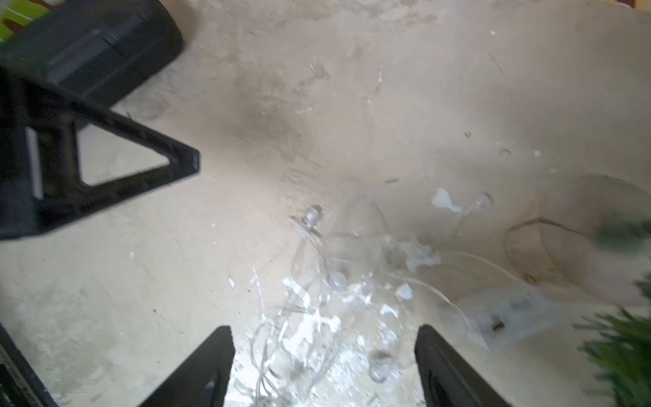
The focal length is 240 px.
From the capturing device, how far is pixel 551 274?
7.65 inches

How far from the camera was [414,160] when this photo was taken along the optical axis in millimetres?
277

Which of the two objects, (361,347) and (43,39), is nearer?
(361,347)

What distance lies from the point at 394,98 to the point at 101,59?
0.383 m

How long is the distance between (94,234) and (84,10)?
0.289 meters

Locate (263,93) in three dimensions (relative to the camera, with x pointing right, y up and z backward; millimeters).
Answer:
(-86, 141, -334)

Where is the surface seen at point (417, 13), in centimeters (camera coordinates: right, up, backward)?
(13.0, 25.0, -34.3)

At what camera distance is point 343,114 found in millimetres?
307

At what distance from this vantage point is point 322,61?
0.338 m

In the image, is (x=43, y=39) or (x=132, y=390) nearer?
(x=132, y=390)

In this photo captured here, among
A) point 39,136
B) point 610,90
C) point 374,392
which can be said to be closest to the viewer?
point 39,136

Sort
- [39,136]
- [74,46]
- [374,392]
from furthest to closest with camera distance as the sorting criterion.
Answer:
[74,46] → [374,392] → [39,136]

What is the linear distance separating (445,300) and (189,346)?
0.852 feet

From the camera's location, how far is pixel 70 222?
0.374ft

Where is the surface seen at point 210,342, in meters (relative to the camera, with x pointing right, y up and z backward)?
(-0.039, -0.044, -0.082)

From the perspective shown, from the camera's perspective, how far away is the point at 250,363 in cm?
23.7

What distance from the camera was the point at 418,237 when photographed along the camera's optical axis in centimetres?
25.1

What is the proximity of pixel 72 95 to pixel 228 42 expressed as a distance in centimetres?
32.7

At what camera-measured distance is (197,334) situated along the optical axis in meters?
0.251

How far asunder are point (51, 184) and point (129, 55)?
0.319m

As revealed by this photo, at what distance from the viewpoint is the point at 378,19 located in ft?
1.143

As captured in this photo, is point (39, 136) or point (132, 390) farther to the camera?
point (132, 390)
